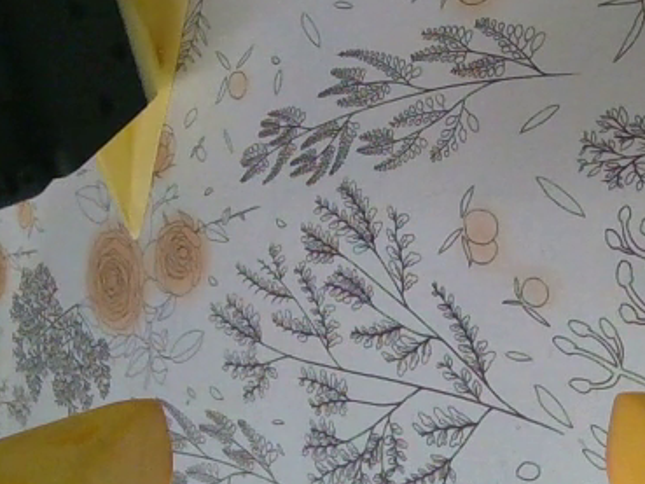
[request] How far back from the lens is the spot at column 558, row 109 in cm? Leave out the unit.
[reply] 14.9
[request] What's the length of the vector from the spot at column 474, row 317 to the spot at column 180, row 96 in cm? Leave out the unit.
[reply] 13.4
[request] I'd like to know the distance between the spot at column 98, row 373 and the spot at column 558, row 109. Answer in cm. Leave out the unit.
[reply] 21.2
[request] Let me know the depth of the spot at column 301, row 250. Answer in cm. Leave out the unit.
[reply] 20.6
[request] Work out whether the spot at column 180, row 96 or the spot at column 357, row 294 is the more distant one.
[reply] spot at column 180, row 96
